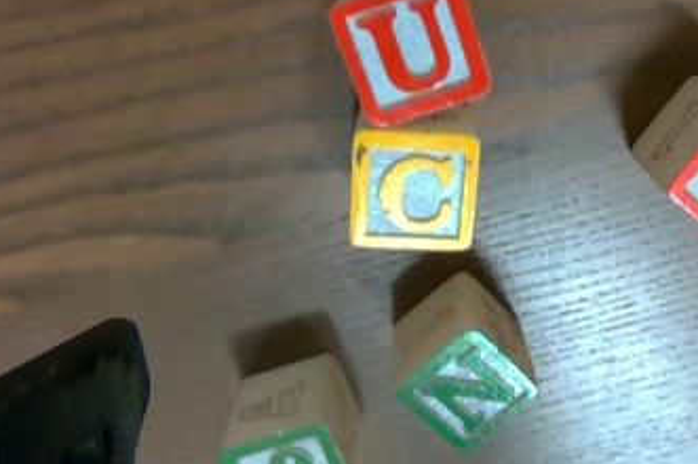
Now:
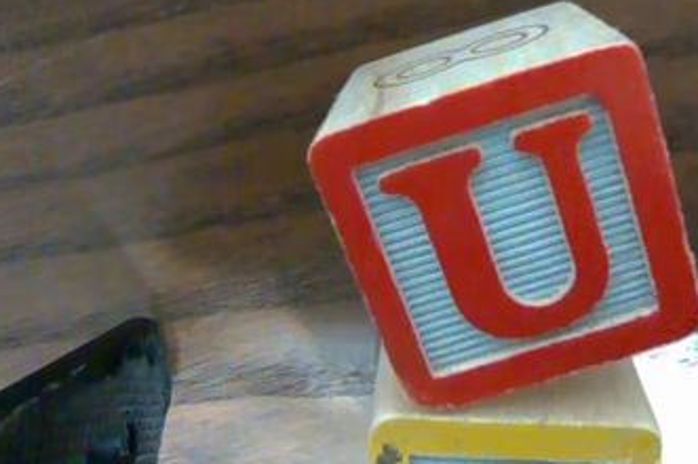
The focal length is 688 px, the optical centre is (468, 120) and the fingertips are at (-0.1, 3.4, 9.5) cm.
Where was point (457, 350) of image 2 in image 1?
[388, 97]
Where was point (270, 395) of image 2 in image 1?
[299, 172]
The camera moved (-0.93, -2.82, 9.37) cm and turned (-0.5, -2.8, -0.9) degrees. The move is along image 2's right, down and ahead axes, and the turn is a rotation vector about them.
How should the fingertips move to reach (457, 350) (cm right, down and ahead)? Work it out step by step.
In image 1: (388, 97)
Lens distortion: small
Without the rotation = (388, 97) rotated by (0.5, 2.8, 0.9) degrees = (422, 90)
Parallax in y = 90 - 350 = -260 px
Pixels from centre = 90 - 120 = -30 px
Depth = (focal length · move down - pixels from centre · move ahead) / parallax = (688 · (-2.82) - (-30) · 9.37) / (-260) = (-1940.16 - (-281.1)) / (-260) = -1659.06 / (-260) = 6.4 cm
Right of the camera = (x - centre x) · depth / focal length = (457 - 468) · 6.4 / 688 = -0.1 cm
Down from the camera = (y - centre y) · depth / focal length = (350 - 120) · 6.4 / 688 = 2.1 cm
Offset = (right, down, depth) - fingertips = (-0.1, 2.1, 6.4) - (-0.1, 3.4, 9.5) = (0.0, -1.3, -3.1) cm
Between the fingers? no
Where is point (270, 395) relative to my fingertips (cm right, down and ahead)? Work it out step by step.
In image 1: (299, 172)
Lens distortion: small
Without the rotation = (299, 172) rotated by (0.5, 2.8, 0.9) degrees = (334, 163)
Parallax in y = 163 - 395 = -232 px
Pixels from centre = 163 - 120 = 43 px
Depth = (focal length · move down - pixels from centre · move ahead) / parallax = (688 · (-2.82) - 43 · 9.37) / (-232) = (-1940.16 - 402.91) / (-232) = -2343.07 / (-232) = 10.1 cm
Right of the camera = (x - centre x) · depth / focal length = (270 - 468) · 10.1 / 688 = -2.9 cm
Down from the camera = (y - centre y) · depth / focal length = (395 - 120) · 10.1 / 688 = 4.0 cm
Offset = (right, down, depth) - fingertips = (-2.9, 4.0, 10.1) - (-0.1, 3.4, 9.5) = (-2.8, 0.6, 0.6) cm
Between the fingers? maybe
